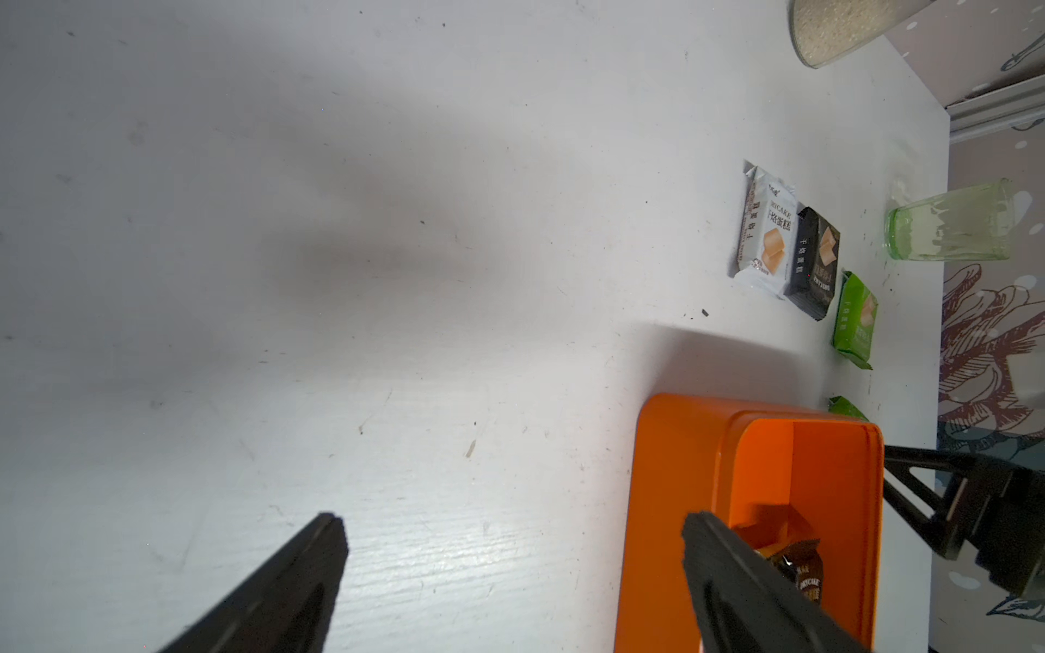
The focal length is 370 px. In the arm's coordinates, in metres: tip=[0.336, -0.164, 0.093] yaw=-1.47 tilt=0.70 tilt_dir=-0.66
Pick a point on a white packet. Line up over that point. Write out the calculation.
White packet: at (770, 207)
Where the gripper would land: (427, 442)
Gap right in the image: about 0.253 m
Gap up in the image: about 0.131 m
Image right, in the arm's axes = (cos(yaw), sin(yaw)) = (cos(-1.47), sin(-1.47)) = (0.101, -0.995)
Image up, in the arm's axes = (-sin(yaw), cos(yaw)) = (0.995, 0.101)
Move = gap right * image right + gap up * image up = 0.253 * (0.101, -0.995) + 0.131 * (0.995, 0.101) = (0.156, -0.239) m
Target = tip + move = (0.336, -0.164) + (0.156, -0.239) = (0.492, -0.403) m
Length of the move = sqrt(0.156^2 + (-0.239)^2) = 0.285 m
Lined up before the move (within 0.02 m)? 0.285 >= 0.02, so no
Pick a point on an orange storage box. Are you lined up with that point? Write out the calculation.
Orange storage box: at (735, 459)
Where the gripper would land: (427, 442)
Gap right in the image: about 0.126 m
Gap up in the image: about -0.010 m
Image right, in the arm's axes = (cos(yaw), sin(yaw)) = (cos(-1.47), sin(-1.47)) = (0.101, -0.995)
Image up, in the arm's axes = (-sin(yaw), cos(yaw)) = (0.995, 0.101)
Move = gap right * image right + gap up * image up = 0.126 * (0.101, -0.995) + (-0.010) * (0.995, 0.101) = (0.003, -0.126) m
Target = tip + move = (0.336, -0.164) + (0.003, -0.126) = (0.339, -0.290) m
Length of the move = sqrt(0.003^2 + (-0.126)^2) = 0.126 m
Lined up (within 0.02 m)? 0.126 >= 0.02, so no
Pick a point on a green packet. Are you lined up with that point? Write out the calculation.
Green packet: at (858, 305)
Where the gripper would land: (427, 442)
Gap right in the image: about 0.402 m
Gap up in the image: about 0.066 m
Image right, in the arm's axes = (cos(yaw), sin(yaw)) = (cos(-1.47), sin(-1.47)) = (0.101, -0.995)
Image up, in the arm's axes = (-sin(yaw), cos(yaw)) = (0.995, 0.101)
Move = gap right * image right + gap up * image up = 0.402 * (0.101, -0.995) + 0.066 * (0.995, 0.101) = (0.106, -0.393) m
Target = tip + move = (0.336, -0.164) + (0.106, -0.393) = (0.442, -0.557) m
Length of the move = sqrt(0.106^2 + (-0.393)^2) = 0.407 m
Lined up (within 0.02 m)? 0.407 >= 0.02, so no
